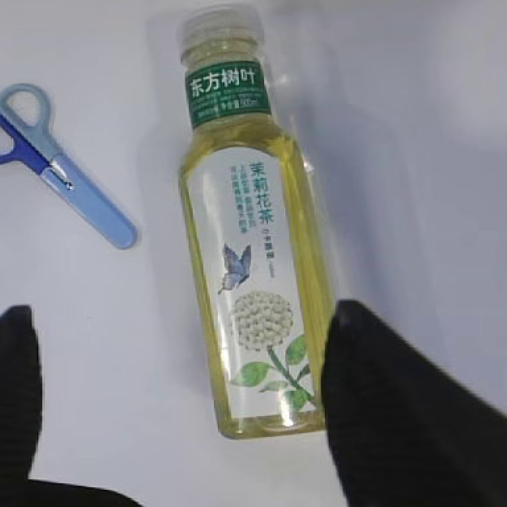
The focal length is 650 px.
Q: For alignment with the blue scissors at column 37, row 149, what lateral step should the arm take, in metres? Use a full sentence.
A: Compared with the fingertips, the blue scissors at column 37, row 149 sits off to the side by 0.078 m to the left.
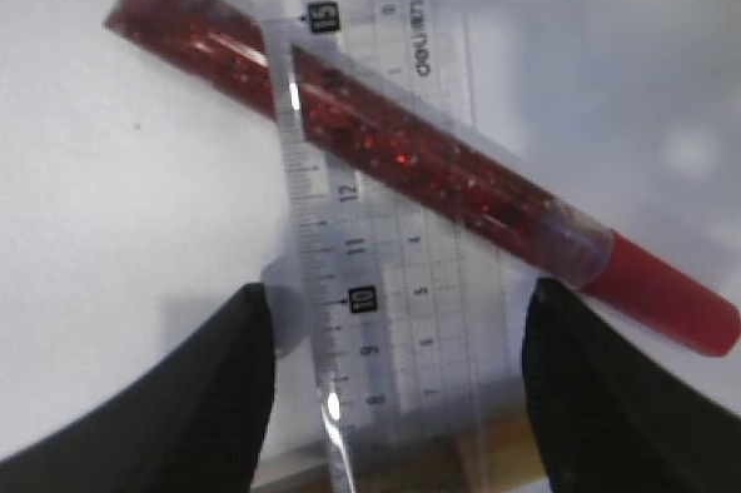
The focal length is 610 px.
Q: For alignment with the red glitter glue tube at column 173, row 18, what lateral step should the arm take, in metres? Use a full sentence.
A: Compared with the fingertips, the red glitter glue tube at column 173, row 18 sits off to the side by 0.037 m to the left.
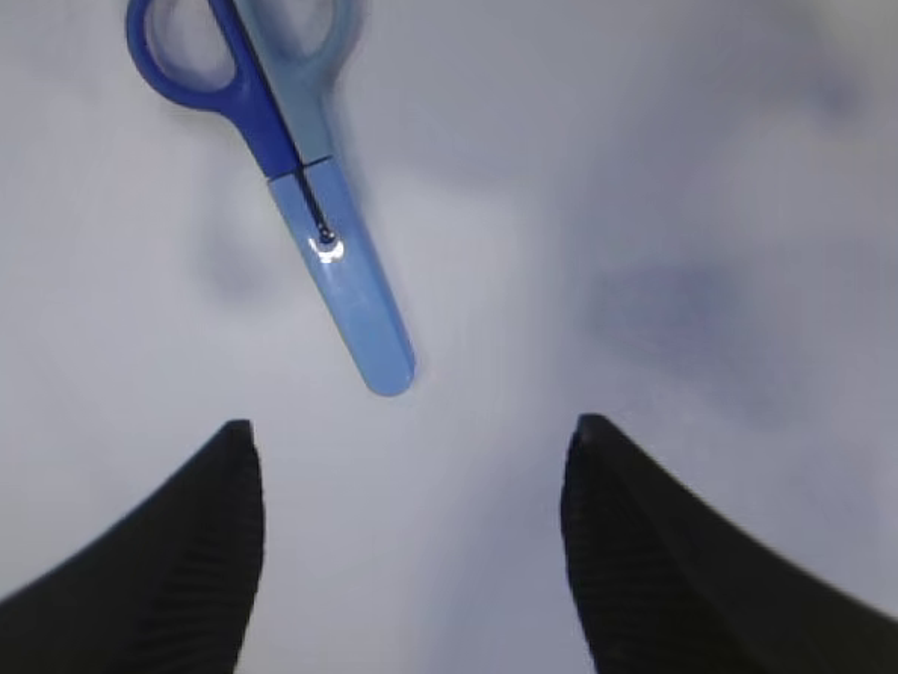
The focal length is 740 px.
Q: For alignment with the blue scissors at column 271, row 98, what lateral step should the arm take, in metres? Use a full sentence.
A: Compared with the fingertips, the blue scissors at column 271, row 98 sits off to the side by 0.032 m to the left.
